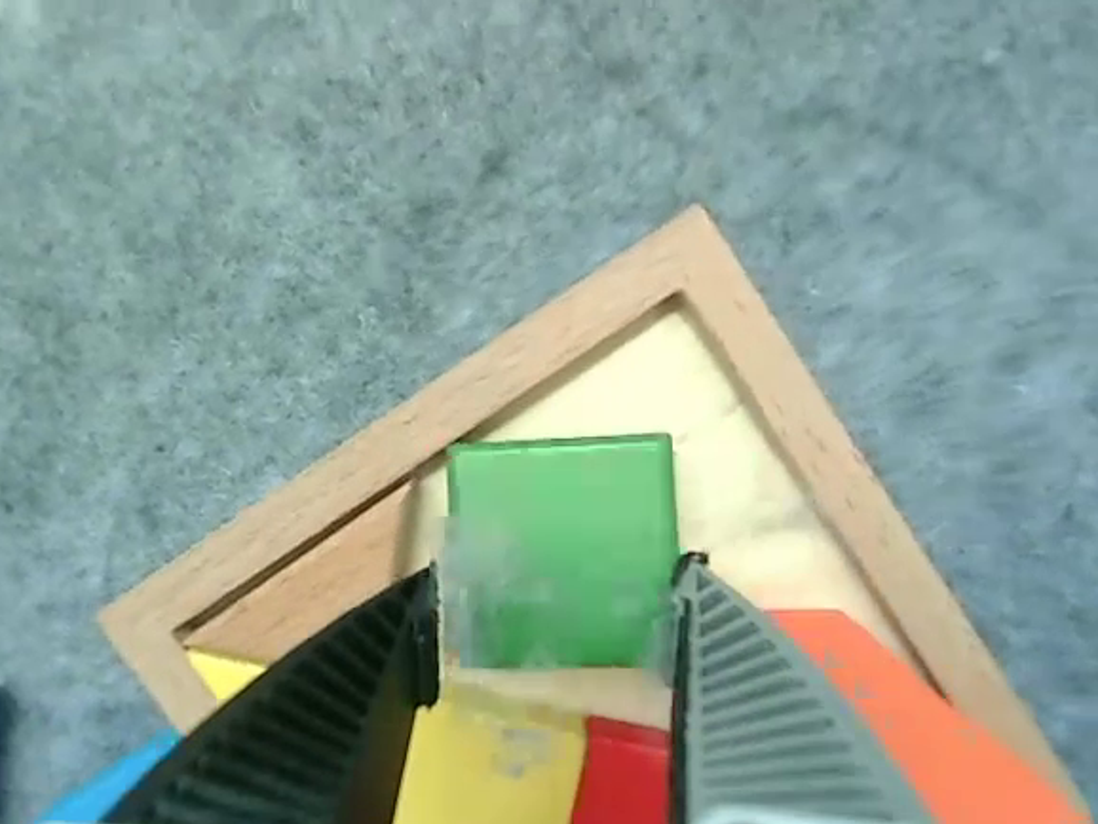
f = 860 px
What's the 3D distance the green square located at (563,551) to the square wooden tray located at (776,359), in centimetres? about 4.5 cm
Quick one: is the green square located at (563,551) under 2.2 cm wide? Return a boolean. false
